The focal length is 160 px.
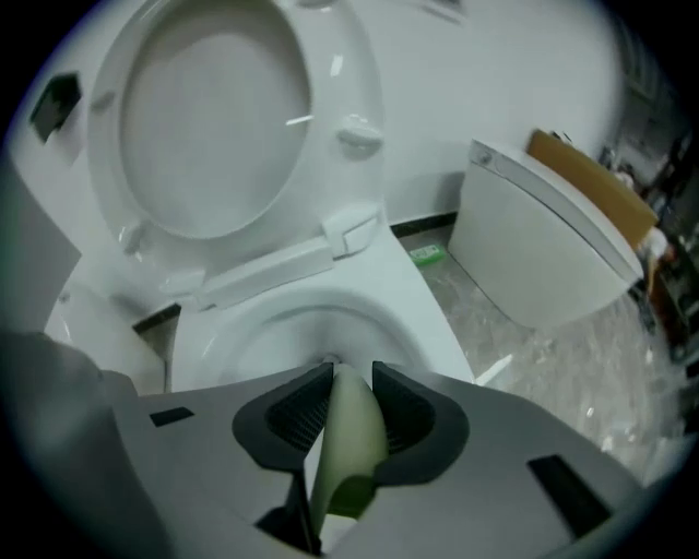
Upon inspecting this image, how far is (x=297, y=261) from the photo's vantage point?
191mm

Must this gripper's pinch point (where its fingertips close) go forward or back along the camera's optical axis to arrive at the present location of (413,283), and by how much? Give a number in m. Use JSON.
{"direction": "forward", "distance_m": 0.089}

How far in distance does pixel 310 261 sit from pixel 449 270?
2.085 feet

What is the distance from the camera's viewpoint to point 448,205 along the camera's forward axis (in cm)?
72.2

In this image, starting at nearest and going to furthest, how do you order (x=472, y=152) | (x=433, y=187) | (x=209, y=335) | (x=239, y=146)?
(x=239, y=146) < (x=209, y=335) < (x=472, y=152) < (x=433, y=187)

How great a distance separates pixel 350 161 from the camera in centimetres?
14.8

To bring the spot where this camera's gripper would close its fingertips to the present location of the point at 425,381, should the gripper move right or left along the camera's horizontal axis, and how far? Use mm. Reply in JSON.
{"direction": "right", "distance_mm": 44}

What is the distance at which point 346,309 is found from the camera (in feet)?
0.798

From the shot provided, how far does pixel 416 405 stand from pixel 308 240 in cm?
19.1

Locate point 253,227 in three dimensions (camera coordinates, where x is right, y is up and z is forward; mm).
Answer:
(-102, 54, 150)

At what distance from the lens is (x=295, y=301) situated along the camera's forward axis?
0.218 metres

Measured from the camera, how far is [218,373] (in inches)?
6.89

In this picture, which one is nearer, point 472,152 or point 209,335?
point 209,335

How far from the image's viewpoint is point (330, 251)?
0.653 feet

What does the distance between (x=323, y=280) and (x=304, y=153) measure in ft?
0.473

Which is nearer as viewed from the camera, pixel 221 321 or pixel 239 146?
pixel 239 146

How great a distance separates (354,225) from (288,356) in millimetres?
275

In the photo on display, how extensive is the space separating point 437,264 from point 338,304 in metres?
0.588

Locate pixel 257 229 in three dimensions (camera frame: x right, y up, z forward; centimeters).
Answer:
(-10.0, 5.3, 15.4)

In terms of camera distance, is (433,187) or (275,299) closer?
(275,299)

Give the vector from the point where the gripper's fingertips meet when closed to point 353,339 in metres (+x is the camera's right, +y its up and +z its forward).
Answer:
(0.007, -0.055, 0.185)

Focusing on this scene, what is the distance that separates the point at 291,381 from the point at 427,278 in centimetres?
63.8

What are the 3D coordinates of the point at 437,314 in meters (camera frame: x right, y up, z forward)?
(0.094, -0.039, 0.170)

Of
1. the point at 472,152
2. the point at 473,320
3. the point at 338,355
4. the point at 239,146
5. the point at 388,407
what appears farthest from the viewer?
the point at 473,320

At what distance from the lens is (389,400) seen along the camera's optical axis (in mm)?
81

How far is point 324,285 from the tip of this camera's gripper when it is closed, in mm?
115

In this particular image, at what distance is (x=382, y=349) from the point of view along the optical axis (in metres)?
0.258
